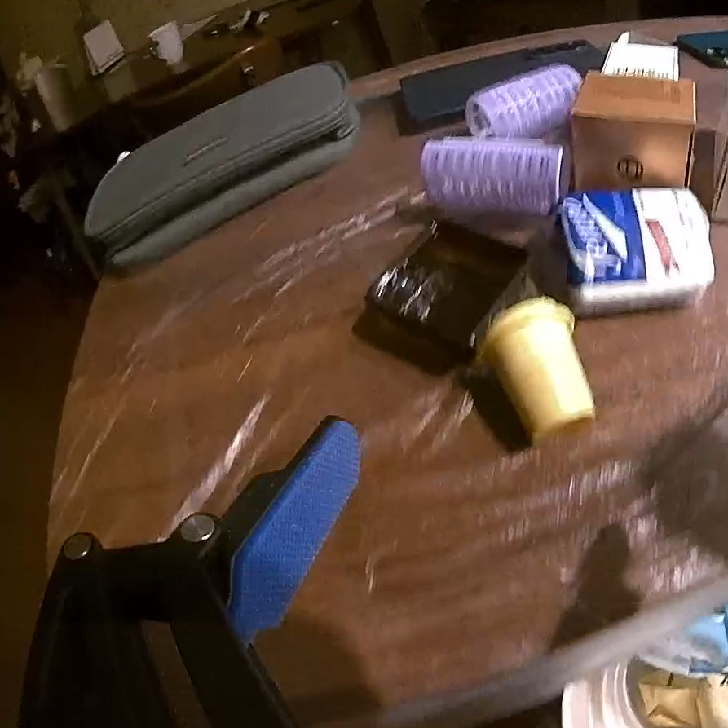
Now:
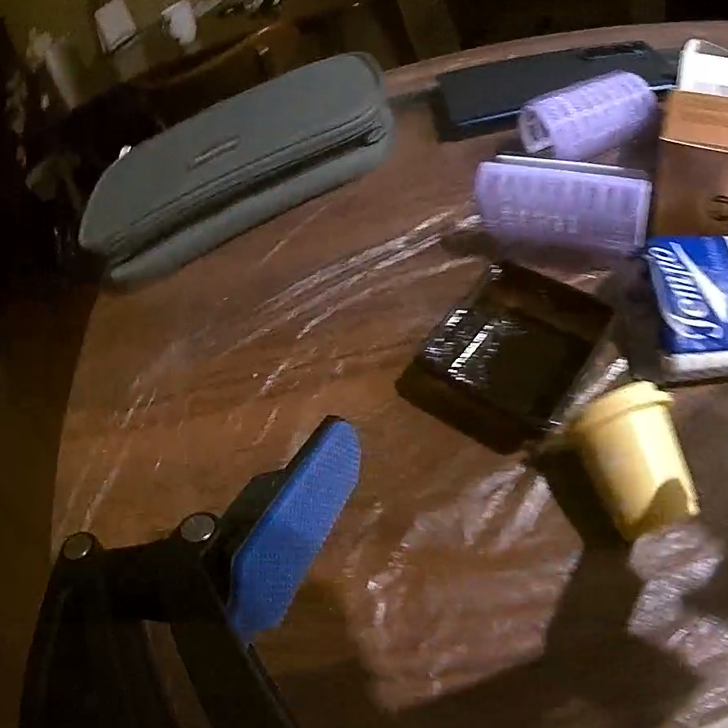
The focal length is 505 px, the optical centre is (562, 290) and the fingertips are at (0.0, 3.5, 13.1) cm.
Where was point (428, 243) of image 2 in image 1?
[385, 216]
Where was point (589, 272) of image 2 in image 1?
[517, 230]
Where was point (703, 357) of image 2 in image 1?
[605, 288]
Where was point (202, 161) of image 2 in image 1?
[194, 158]
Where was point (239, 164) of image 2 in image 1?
[224, 159]
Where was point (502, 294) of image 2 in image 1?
[442, 251]
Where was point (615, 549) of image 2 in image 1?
[526, 450]
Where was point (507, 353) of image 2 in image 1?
[443, 296]
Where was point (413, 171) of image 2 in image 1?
[377, 160]
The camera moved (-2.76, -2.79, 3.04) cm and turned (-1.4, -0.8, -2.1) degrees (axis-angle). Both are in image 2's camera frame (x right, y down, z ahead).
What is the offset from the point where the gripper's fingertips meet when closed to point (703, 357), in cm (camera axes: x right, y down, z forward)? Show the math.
In image 1: (605, 288)
Lens distortion: small
With the camera's turn undone = (605, 288) rotated by (1.4, 0.8, 2.1) degrees = (612, 277)
Parallax in x = 612 - 703 = -91 px
Pixels from centre = 612 - 562 = 50 px
Depth = (focal length · move right - pixels from centre · move ahead) / parallax = (505 · (-2.76) - 50 · 3.04) / (-91) = (-1393.8 - 152) / (-91) = -1545.8 / (-91) = 17.0 cm
Right of the camera ≈ 4.9 cm
Down from the camera ≈ 2.3 cm
From the fingertips = (right, down, depth) - fingertips = (4.9, 2.3, 17.0) - (0.0, 3.5, 13.1) = (4.9, -1.2, 3.9) cm
Is that point where the fingertips would close? no
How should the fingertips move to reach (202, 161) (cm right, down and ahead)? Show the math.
In image 1: (194, 158)
Lens distortion: too large to triangulate
Estimated depth ≈ 22.5 cm
Right of the camera ≈ -20.4 cm
Down from the camera ≈ -7.3 cm
From the fingertips = (right, down, depth) - fingertips = (-20.4, -7.3, 22.5) - (0.0, 3.5, 13.1) = (-20.4, -10.8, 9.4) cm
Is that point where the fingertips would close? no
